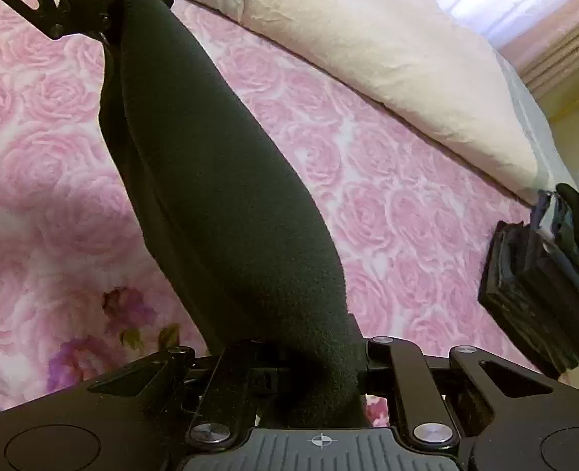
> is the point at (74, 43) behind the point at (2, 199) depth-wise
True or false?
true
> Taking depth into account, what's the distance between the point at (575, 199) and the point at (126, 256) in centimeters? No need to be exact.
80 cm
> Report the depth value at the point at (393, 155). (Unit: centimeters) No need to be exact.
69 cm
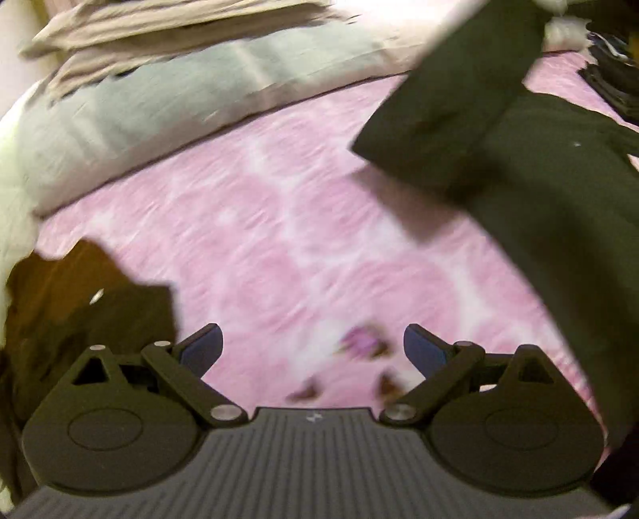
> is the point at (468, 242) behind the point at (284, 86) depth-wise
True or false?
false
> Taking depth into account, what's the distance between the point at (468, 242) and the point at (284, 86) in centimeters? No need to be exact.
39 cm
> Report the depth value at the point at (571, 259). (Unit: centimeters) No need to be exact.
26 cm
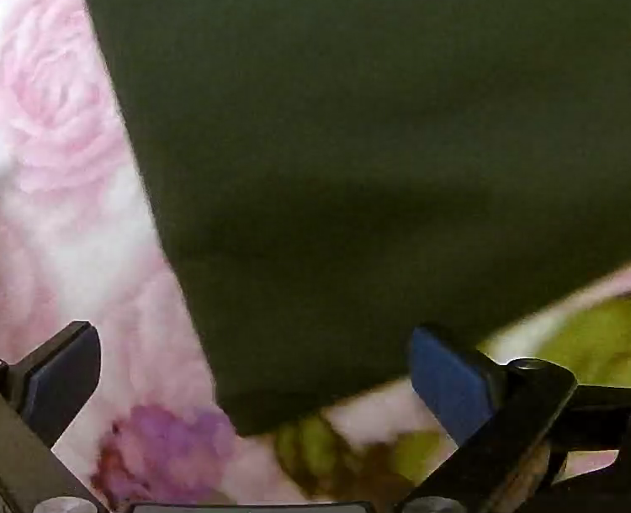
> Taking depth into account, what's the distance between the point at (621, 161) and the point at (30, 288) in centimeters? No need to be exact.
22 cm
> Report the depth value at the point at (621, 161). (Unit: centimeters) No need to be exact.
18 cm
